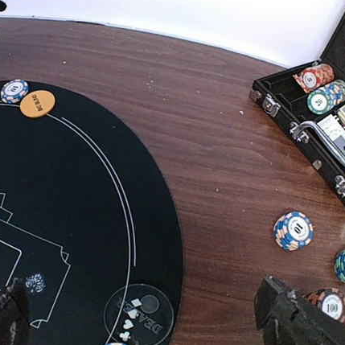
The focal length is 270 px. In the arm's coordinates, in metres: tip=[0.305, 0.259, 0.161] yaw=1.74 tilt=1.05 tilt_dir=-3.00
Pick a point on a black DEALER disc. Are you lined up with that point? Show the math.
Black DEALER disc: pixel (138, 317)
Spot straight below the gripper: (136, 316)
Gap right in the image ≈ 0.002 m
Gap up in the image ≈ -0.001 m
Image right, in the arm's axes = (cos(yaw), sin(yaw)) = (cos(1.74), sin(1.74)) = (-0.168, 0.986)
Image up, in the arm's axes = (-sin(yaw), cos(yaw)) = (-0.986, -0.168)
Move = gap right × image right + gap up × image up = 0.002 × (-0.168, 0.986) + (-0.001) × (-0.986, -0.168) = (0.001, 0.002) m
Target = tip + move = (0.305, 0.259) + (0.001, 0.002) = (0.306, 0.261) m
Distance to move = √(0.001² + 0.002²) = 0.002 m
Lined up (within 0.02 m)? 0.002 < 0.02, so yes
